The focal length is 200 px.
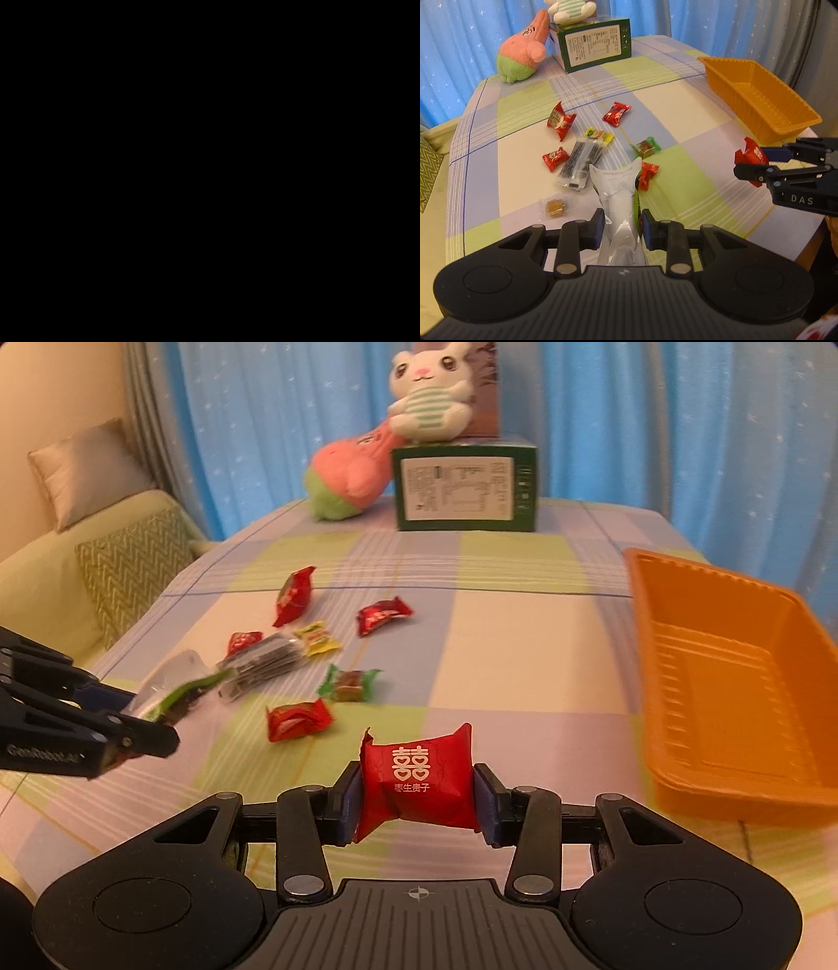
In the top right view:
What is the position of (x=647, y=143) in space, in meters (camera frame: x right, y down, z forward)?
(0.036, -0.033, 0.286)

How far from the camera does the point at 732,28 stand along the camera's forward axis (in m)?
0.74

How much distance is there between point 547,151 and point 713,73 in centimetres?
36.7

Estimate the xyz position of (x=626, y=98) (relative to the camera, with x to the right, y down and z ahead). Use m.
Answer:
(0.005, -0.137, 0.383)

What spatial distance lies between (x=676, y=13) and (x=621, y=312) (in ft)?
3.32

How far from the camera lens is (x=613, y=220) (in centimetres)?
13.9

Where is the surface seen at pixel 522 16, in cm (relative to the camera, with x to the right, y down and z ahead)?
(-43.7, -64.3, 57.2)

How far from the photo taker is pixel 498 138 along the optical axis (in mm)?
329

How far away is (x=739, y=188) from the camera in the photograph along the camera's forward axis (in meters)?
0.25

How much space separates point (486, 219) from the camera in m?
0.23

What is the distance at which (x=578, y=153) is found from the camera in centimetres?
26.8

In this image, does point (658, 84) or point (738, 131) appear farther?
point (658, 84)

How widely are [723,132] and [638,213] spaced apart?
26.0 cm

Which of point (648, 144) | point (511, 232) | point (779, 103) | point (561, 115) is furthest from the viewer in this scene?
point (779, 103)

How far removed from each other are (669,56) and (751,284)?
0.62 m

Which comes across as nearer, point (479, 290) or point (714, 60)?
point (479, 290)

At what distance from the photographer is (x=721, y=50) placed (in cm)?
85.2

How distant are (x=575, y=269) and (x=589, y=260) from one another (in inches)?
6.13

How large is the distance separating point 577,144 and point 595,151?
3.4cm

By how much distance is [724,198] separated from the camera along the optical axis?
0.784 ft

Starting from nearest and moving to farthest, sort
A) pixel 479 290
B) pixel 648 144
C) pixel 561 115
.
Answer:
pixel 479 290 < pixel 648 144 < pixel 561 115

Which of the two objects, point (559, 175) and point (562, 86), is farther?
point (562, 86)

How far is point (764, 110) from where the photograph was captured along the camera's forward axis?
36.5 centimetres
